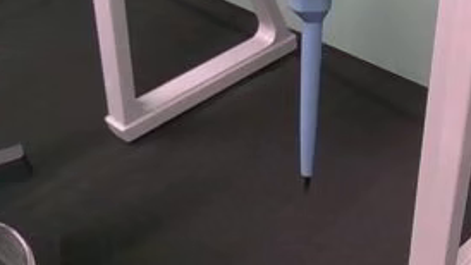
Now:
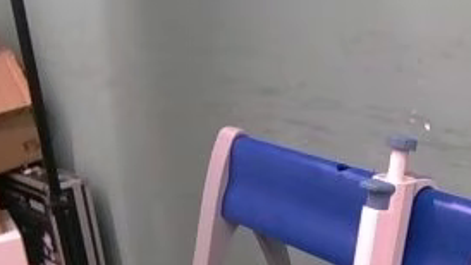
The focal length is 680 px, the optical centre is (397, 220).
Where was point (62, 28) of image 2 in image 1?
out of view
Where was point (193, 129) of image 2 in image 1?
out of view
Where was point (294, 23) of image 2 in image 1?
out of view
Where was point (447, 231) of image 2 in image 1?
out of view
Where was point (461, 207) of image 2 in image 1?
out of view
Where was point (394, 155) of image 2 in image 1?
out of view
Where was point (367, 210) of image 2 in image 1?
out of view
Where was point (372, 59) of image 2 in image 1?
out of view
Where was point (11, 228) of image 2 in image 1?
out of view
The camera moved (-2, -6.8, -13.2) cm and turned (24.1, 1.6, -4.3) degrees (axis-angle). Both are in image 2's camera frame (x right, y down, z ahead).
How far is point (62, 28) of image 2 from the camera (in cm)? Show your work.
Match in image 1: out of view, so can't triangulate
Depth by eye: about 155.9 cm
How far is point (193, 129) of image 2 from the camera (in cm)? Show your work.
Match in image 1: out of view, so can't triangulate
Depth by eye: about 129.1 cm
